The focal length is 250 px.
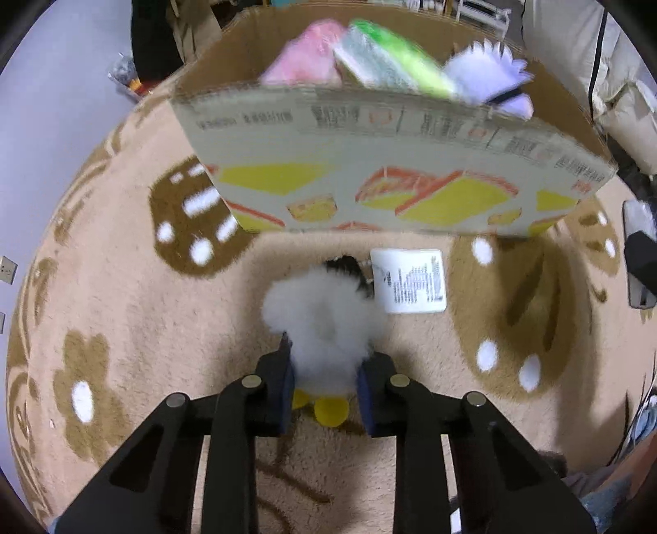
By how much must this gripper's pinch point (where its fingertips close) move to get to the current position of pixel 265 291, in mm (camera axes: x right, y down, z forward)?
(-35, -21, 18)

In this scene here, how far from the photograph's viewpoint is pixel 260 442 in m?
0.116

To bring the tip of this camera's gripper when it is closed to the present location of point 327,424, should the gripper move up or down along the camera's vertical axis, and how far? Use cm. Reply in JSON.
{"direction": "down", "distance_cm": 3.7}

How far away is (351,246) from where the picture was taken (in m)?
0.158

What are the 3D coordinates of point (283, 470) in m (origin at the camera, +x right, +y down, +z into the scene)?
(-0.023, 0.116, 0.109)

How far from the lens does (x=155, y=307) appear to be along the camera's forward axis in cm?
14.1

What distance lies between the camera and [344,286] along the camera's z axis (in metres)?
0.106

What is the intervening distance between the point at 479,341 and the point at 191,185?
0.235m

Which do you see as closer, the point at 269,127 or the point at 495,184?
the point at 269,127

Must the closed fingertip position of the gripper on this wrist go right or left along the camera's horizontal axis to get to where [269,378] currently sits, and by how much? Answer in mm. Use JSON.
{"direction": "left", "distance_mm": 19}

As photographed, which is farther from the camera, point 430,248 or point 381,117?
point 430,248

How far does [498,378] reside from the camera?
126mm

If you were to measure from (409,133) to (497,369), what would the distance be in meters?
0.151

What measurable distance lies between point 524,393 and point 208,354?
0.700 feet

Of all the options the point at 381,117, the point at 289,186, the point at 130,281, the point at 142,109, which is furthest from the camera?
the point at 142,109

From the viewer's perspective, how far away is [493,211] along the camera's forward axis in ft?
0.419

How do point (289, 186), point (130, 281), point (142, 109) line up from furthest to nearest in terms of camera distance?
point (142, 109), point (130, 281), point (289, 186)

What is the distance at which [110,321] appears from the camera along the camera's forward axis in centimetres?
13.5

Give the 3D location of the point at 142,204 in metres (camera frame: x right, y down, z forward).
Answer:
(-0.154, -0.053, 0.168)

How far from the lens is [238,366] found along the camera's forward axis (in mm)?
132

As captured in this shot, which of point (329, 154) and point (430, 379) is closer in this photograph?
point (329, 154)

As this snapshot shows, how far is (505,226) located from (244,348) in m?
0.191

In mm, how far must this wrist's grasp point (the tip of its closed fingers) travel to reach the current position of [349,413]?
48

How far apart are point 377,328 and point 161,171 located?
21.5cm

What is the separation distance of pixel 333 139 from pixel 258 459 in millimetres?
165

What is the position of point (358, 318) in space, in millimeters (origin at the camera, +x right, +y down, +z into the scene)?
(14, 21, 102)

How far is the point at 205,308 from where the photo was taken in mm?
143
